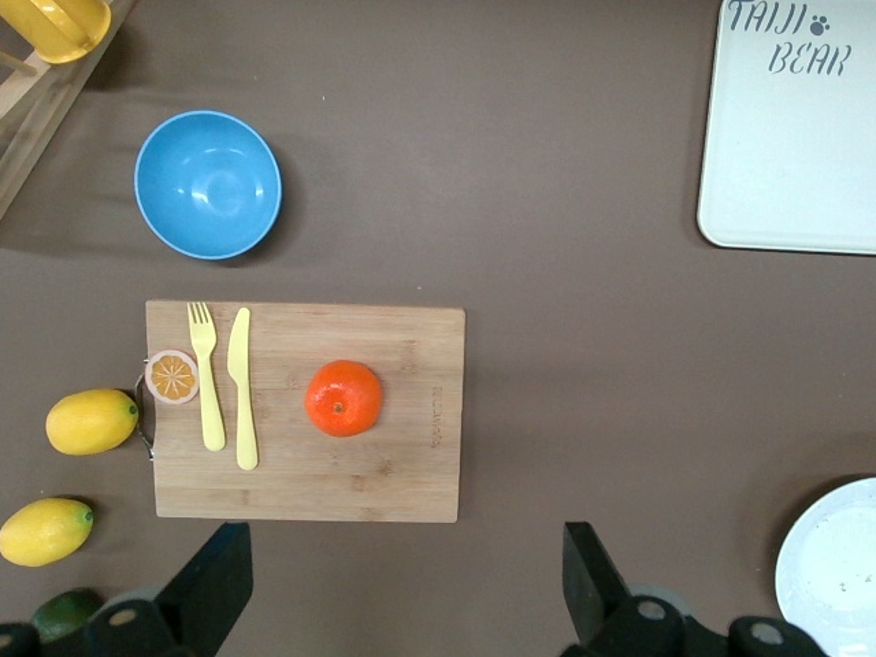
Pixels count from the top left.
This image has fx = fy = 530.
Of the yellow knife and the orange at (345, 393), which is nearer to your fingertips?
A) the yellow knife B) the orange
B
